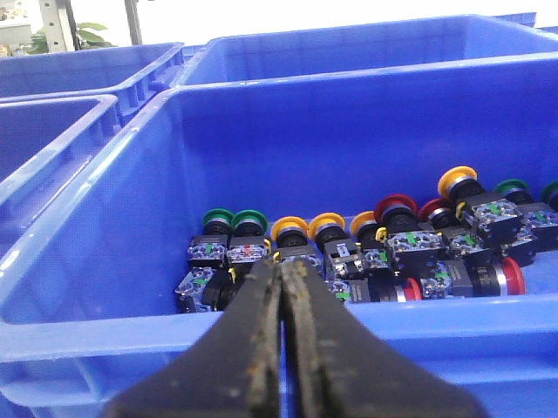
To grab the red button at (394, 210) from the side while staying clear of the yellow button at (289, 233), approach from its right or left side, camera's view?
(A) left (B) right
(B) right
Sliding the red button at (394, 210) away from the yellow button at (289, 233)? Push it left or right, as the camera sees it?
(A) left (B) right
(B) right
